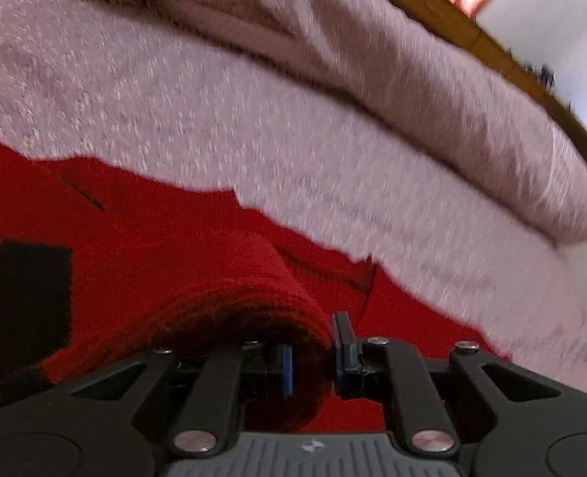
closer to camera (pixel 1,7 vs pixel 342,29):
pixel 1,7
depth to pixel 529,256 (inches):
25.5
depth of pixel 509,6 (inches):
83.4
depth of pixel 160,15 (inches):
18.7
pixel 529,256 ↔ pixel 465,360 distance (inches):
26.8
